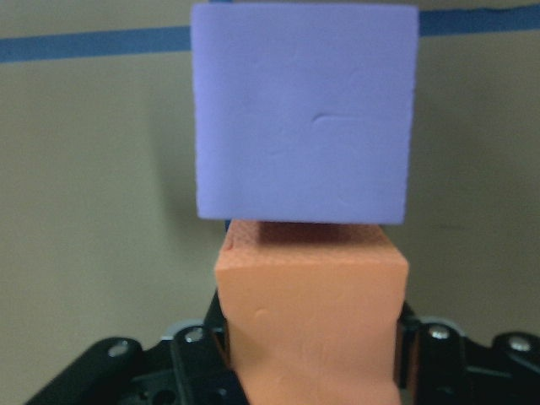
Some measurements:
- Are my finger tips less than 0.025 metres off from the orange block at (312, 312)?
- no
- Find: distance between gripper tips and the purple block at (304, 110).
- roughly 83 millimetres
